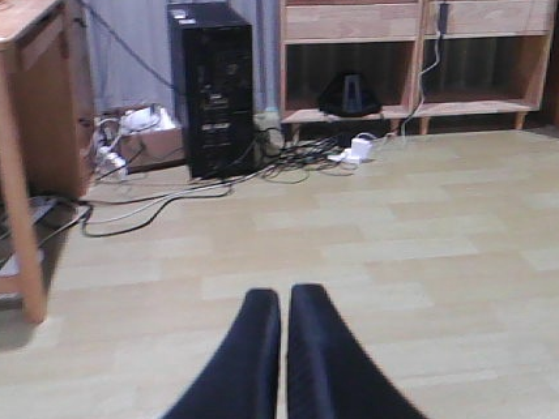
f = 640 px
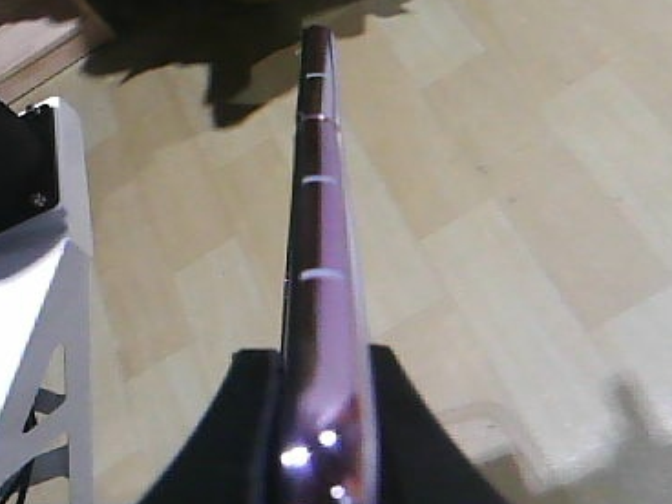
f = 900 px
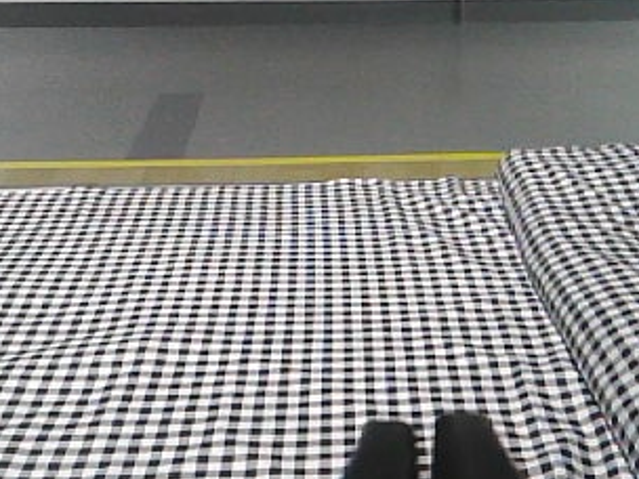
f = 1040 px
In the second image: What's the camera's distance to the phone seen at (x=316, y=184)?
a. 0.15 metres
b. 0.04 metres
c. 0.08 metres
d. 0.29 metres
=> a. 0.15 metres
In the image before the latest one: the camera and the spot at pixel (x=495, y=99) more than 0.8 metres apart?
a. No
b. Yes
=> b. Yes
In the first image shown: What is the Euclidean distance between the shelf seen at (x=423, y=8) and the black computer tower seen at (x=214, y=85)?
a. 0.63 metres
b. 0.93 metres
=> b. 0.93 metres
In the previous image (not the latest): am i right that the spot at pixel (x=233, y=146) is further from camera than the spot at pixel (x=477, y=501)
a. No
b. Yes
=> b. Yes
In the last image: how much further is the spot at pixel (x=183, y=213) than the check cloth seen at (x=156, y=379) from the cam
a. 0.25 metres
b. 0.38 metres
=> b. 0.38 metres
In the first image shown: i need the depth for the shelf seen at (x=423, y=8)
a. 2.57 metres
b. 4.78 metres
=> a. 2.57 metres
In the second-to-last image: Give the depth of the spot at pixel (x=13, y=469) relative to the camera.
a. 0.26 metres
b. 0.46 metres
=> b. 0.46 metres
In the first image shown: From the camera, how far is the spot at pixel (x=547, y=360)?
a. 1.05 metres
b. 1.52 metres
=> b. 1.52 metres
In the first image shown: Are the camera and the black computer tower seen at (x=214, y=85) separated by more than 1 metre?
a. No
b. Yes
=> b. Yes
